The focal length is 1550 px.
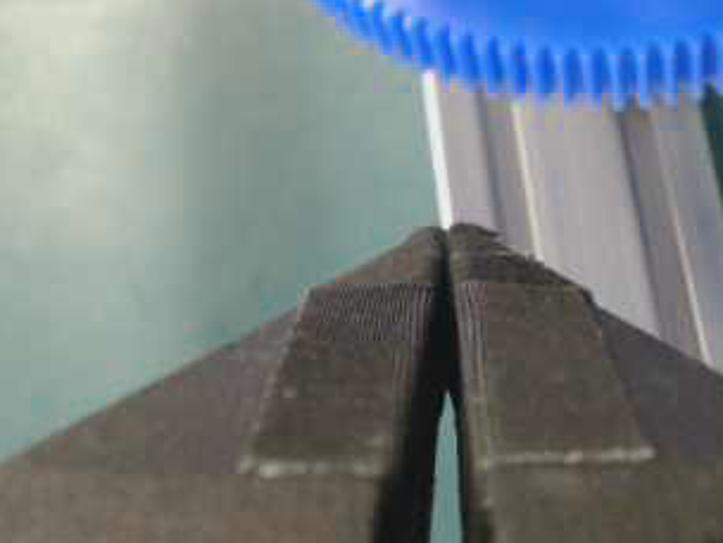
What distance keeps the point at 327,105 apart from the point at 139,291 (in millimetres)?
64

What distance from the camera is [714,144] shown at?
35.7cm

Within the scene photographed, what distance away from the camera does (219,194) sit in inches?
14.31

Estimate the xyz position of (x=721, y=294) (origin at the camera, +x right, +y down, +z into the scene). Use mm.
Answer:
(75, 5, 318)

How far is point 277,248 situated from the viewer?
0.355 metres

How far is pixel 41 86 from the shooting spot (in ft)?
1.257

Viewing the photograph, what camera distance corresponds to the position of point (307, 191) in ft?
1.186

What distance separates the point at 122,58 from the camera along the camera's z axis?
385 millimetres

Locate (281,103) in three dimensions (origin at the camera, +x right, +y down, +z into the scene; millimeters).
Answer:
(-19, -40, 374)

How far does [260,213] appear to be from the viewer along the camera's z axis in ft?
1.181

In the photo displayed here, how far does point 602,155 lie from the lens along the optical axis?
0.339 m

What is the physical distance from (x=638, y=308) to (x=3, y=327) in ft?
0.464

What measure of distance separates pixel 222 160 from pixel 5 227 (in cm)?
5.2

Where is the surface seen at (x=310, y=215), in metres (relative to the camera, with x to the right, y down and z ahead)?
(-0.012, -0.013, 0.359)

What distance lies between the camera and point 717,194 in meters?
0.331

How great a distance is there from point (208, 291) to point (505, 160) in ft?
0.240
